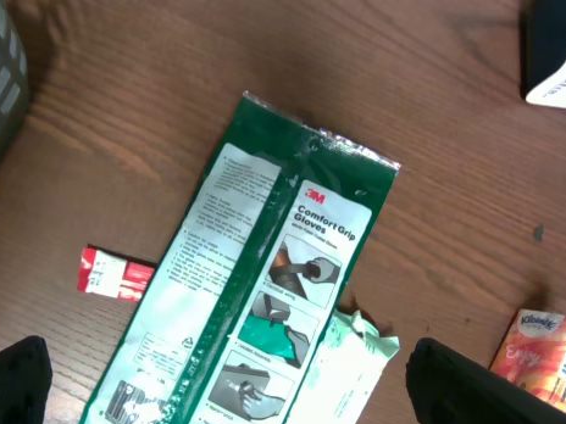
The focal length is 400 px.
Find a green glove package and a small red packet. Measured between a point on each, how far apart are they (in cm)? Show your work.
Green glove package: at (205, 378), depth ≈ 28.3 cm
Small red packet: at (114, 278), depth ≈ 30.3 cm
Difference across the image ≈ 9.9 cm
Depth difference = 30.3 - 28.3 = 2.0 cm
Straight-line distance = √(difference across the image² + depth difference²) = √(9.9² + 2.0²) = 10.1 cm
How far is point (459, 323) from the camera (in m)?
0.339
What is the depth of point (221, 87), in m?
0.338
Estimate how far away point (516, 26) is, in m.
0.384
